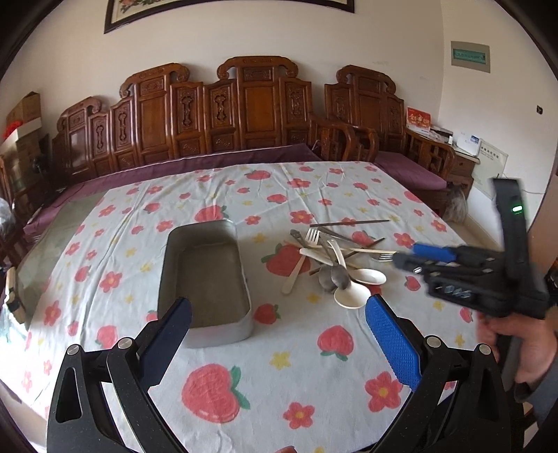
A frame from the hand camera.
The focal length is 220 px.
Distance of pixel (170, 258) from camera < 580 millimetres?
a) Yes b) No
a)
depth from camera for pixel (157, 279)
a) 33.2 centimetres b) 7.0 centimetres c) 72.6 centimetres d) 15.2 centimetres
a)
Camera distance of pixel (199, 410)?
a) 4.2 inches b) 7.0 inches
b)
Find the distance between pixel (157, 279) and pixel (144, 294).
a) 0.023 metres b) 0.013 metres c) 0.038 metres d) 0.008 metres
c)
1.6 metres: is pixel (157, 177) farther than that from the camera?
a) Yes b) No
b)
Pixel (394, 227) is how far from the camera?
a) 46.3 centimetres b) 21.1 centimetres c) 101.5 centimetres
a)
